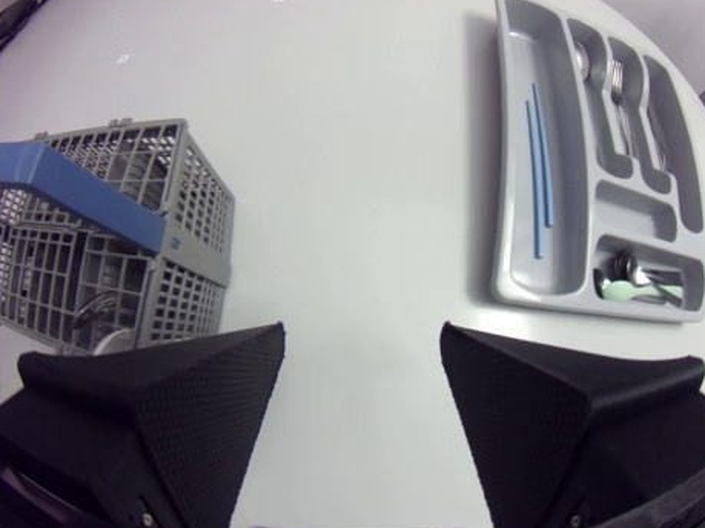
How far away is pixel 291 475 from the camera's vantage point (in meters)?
0.246

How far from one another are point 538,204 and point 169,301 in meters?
0.307

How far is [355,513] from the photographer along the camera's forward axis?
238mm

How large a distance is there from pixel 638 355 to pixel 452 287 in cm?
22.2

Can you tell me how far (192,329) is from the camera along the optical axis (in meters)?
0.224

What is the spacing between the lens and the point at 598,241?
0.850ft

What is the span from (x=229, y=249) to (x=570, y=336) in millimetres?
310

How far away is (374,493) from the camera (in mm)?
242

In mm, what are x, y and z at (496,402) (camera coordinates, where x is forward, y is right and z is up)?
(77, 35, -35)

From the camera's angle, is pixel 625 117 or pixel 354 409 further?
pixel 625 117

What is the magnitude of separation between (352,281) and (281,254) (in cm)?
6.3

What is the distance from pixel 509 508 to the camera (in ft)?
0.211

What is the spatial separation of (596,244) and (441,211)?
0.142 metres

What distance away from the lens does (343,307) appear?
0.276m

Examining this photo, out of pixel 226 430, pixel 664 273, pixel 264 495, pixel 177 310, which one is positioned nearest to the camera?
pixel 226 430

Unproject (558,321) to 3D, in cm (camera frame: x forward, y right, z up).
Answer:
(27.0, 18.2, -5.4)

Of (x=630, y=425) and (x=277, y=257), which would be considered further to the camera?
(x=277, y=257)

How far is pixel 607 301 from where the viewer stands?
0.241 meters

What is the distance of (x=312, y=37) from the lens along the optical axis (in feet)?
1.116

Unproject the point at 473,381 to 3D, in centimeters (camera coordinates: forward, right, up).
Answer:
(9.0, 3.3, -3.3)

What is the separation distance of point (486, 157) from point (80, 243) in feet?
1.106

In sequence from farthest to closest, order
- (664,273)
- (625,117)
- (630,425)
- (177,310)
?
(625,117) → (664,273) → (177,310) → (630,425)
